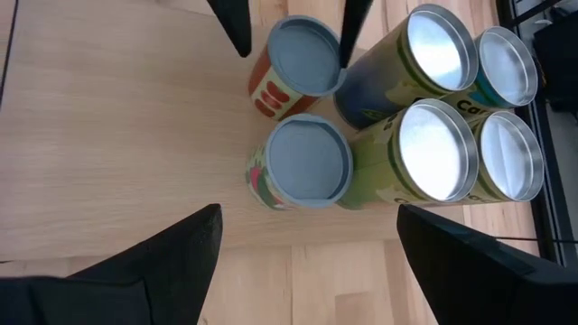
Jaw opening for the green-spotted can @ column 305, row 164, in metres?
Close to 0.075 metres.
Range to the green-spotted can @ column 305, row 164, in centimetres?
I'd say 19.8 centimetres.
